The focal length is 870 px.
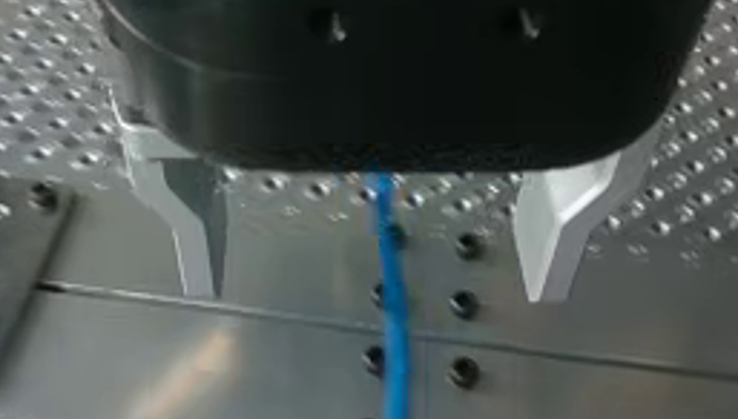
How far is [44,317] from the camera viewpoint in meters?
0.307

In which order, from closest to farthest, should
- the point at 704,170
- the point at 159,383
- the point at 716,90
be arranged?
1. the point at 159,383
2. the point at 704,170
3. the point at 716,90

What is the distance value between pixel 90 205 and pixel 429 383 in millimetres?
154

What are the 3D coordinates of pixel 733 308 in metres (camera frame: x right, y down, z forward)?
(0.137, 0.037, 0.338)

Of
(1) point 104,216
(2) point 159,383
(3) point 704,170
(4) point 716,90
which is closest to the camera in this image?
(2) point 159,383

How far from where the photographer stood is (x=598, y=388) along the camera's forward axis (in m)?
0.308

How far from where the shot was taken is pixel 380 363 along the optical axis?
0.989ft

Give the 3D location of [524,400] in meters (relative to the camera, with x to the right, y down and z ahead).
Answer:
(0.053, 0.065, 0.301)

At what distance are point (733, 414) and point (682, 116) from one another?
0.160 meters

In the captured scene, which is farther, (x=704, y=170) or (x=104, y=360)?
(x=704, y=170)

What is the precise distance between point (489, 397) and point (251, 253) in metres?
0.105

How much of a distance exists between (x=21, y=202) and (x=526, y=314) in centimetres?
20.1

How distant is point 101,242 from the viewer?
1.095 ft

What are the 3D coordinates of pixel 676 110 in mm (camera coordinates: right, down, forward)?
(142, -46, 420)

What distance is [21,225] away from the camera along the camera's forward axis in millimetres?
331

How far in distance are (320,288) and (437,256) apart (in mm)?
50

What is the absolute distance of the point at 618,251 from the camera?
35.4 cm

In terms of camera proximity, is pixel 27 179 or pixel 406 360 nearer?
pixel 406 360

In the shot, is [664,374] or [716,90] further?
[716,90]

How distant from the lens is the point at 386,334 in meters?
0.315

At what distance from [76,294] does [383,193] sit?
0.424ft

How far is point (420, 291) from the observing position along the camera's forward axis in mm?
331

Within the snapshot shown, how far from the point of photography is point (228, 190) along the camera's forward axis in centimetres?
35.9
